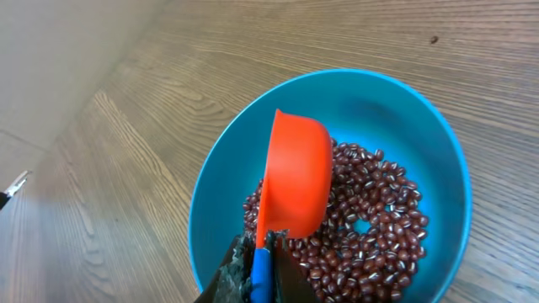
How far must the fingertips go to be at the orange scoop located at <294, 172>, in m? Close to 0.033 m.
